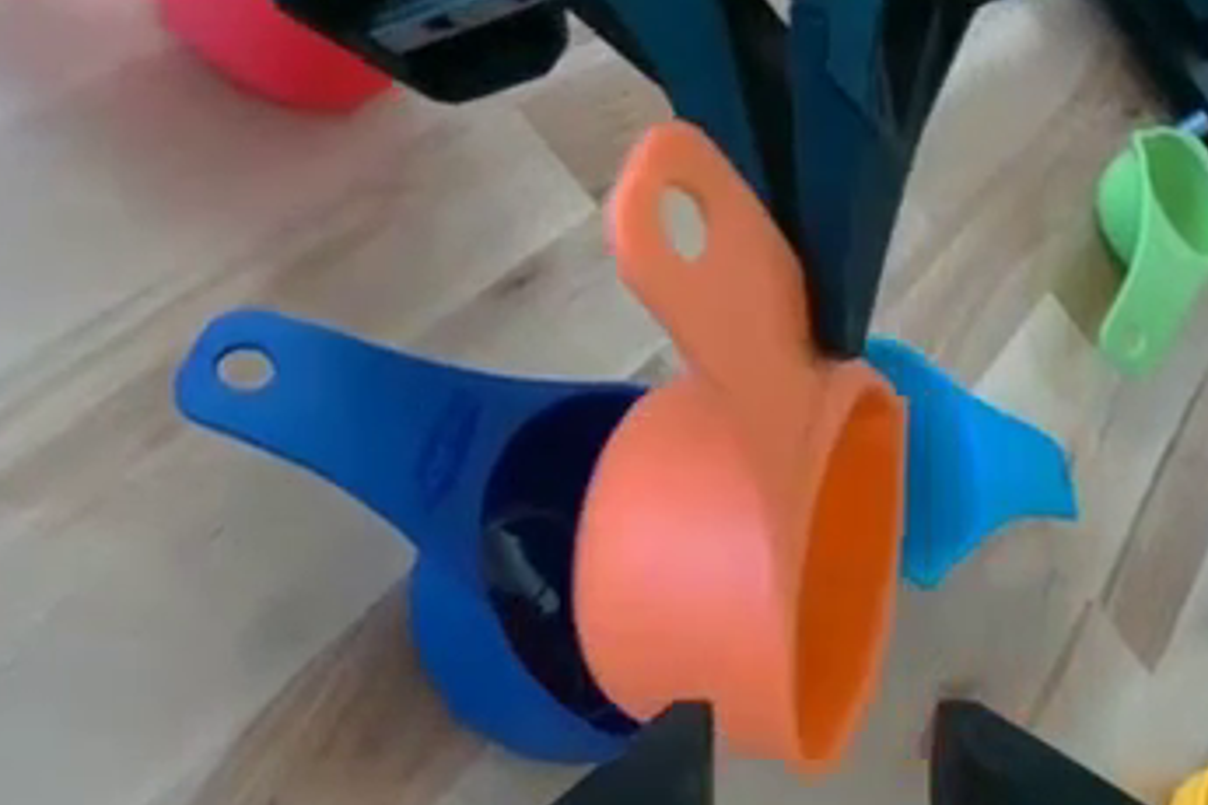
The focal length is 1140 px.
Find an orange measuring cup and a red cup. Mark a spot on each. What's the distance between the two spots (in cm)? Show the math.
Orange measuring cup: at (747, 491), depth ≈ 18.5 cm
Red cup: at (250, 40), depth ≈ 26.6 cm
Offset across the image ≈ 16.1 cm
Depth offset = 26.6 - 18.5 = 8.1 cm
Total distance = sqrt(offset across the image^2 + depth offset^2) = sqrt(16.1^2 + 8.1^2) = 18.0 cm
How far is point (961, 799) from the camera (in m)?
0.095
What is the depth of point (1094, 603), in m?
0.435
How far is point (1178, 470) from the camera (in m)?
0.495
